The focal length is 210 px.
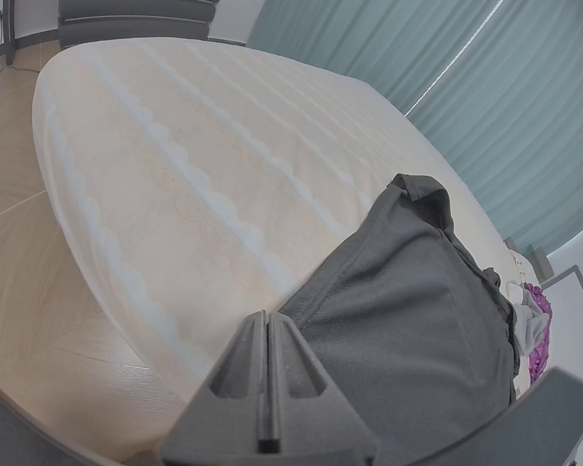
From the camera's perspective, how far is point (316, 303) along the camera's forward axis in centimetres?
13.1

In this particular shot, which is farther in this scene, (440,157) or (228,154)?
(440,157)

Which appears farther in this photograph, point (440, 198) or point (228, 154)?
point (440, 198)

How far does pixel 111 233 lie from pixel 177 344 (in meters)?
0.074

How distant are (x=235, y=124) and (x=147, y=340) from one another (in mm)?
200

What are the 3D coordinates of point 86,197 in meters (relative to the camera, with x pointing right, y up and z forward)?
(-0.128, 0.019, 0.092)

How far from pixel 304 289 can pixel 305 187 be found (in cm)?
10.0

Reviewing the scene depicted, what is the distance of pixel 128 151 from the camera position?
0.117 meters

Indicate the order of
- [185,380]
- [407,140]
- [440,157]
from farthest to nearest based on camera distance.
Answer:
[440,157] → [407,140] → [185,380]

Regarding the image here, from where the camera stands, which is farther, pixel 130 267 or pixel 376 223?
pixel 376 223

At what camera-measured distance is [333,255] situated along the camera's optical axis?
16.8cm

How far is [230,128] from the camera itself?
0.598 feet

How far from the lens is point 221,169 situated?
152 mm

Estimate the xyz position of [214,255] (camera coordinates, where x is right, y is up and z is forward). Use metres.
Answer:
(-0.046, -0.014, 0.121)

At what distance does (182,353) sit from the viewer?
9.4 cm

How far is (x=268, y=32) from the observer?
1.401m

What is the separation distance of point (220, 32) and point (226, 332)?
225.1cm

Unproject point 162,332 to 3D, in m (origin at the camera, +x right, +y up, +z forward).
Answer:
(-0.067, -0.055, 0.093)

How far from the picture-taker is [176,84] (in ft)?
0.576

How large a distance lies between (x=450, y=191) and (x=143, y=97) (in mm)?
793

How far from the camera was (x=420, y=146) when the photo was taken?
71.1 cm

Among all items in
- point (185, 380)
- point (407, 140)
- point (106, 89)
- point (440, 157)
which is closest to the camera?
point (185, 380)

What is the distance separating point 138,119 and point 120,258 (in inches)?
4.82
